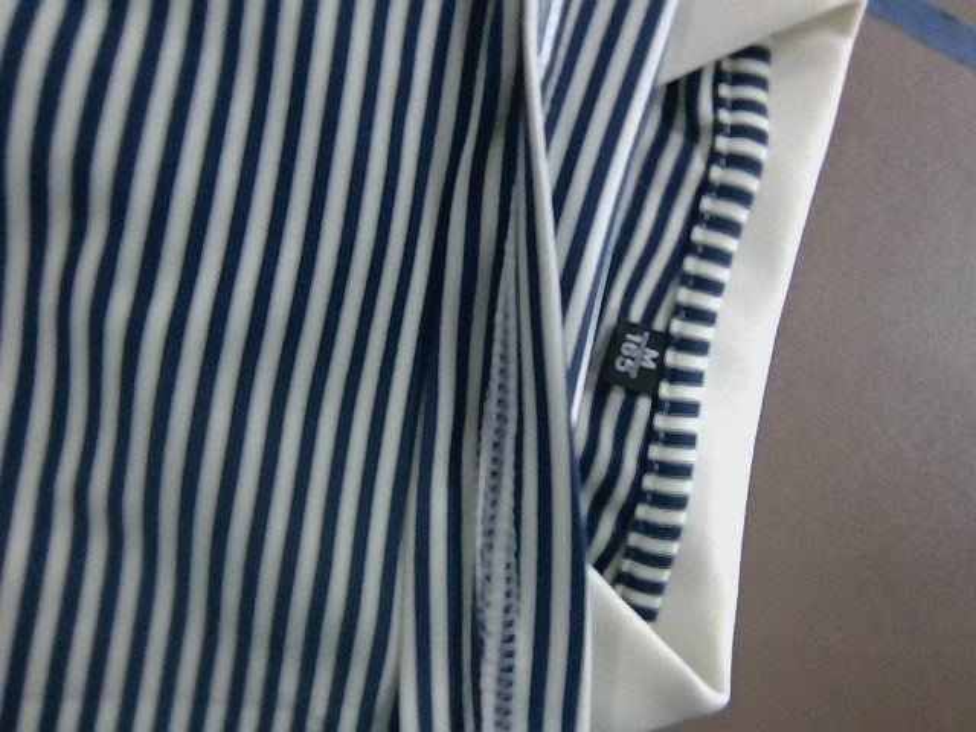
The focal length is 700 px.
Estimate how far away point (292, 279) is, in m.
0.126
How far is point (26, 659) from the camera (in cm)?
12.1
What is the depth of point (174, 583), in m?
0.127
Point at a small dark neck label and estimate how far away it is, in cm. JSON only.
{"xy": [635, 351], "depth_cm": 14.9}
